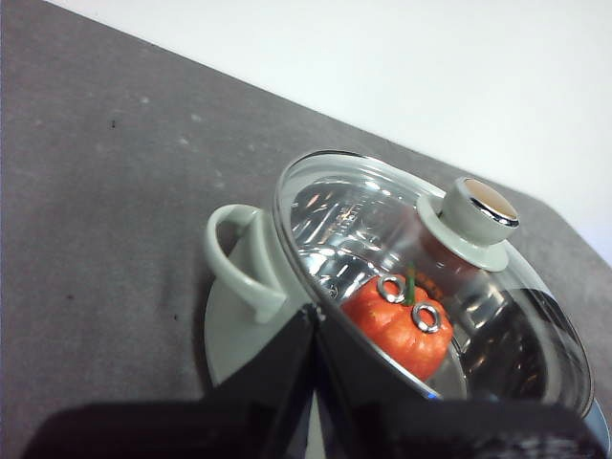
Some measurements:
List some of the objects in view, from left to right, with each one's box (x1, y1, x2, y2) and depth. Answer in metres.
glass pot lid: [273, 151, 593, 416]; 0.328 m
orange pumpkin: [341, 275, 453, 381]; 0.288 m
silver metal ring: [377, 274, 405, 303]; 0.302 m
silver metal ring: [411, 301, 442, 334]; 0.293 m

